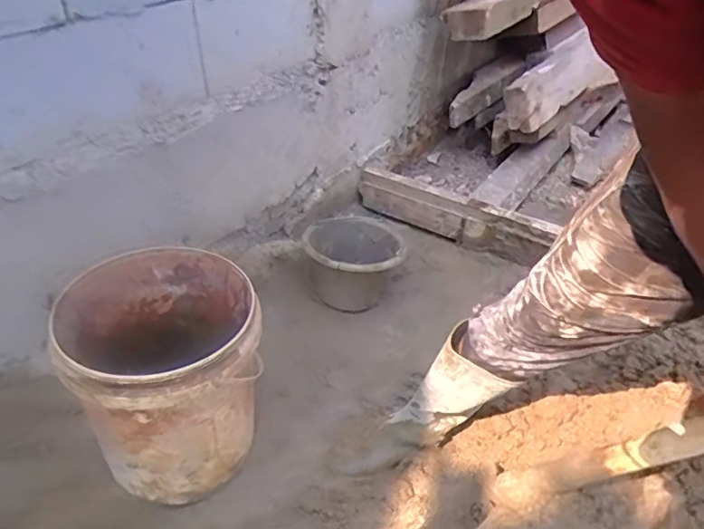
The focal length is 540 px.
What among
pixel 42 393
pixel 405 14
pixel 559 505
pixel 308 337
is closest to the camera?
pixel 559 505

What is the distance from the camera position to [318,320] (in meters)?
1.33

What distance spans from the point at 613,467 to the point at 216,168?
96.8cm

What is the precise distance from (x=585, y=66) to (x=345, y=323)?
4.250 feet

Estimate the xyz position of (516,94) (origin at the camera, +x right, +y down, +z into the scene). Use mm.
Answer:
(495, -512, 1633)

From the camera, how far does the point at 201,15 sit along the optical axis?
1.13 m

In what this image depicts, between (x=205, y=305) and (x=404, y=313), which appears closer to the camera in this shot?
(x=205, y=305)

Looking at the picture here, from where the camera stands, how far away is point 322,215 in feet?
5.23

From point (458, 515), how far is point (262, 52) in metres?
1.07

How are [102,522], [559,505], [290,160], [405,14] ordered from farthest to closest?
[405,14] > [290,160] > [102,522] > [559,505]

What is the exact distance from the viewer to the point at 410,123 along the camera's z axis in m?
1.83

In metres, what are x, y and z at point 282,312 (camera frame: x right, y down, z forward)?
(-0.168, 0.117, 1.311)

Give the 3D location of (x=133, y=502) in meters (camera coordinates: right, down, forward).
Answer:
(-0.381, 0.414, 0.945)

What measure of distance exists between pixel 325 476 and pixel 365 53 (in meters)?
1.13

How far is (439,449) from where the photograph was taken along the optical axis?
3.237 feet

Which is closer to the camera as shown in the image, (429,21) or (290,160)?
(290,160)

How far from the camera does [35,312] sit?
1.05 m

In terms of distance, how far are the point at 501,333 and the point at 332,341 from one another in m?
0.58

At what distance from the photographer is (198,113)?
1.17 m

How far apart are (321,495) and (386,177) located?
0.93m

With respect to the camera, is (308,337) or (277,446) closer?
(277,446)

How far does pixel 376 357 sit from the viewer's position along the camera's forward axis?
1259 millimetres

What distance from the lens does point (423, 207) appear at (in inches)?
61.75
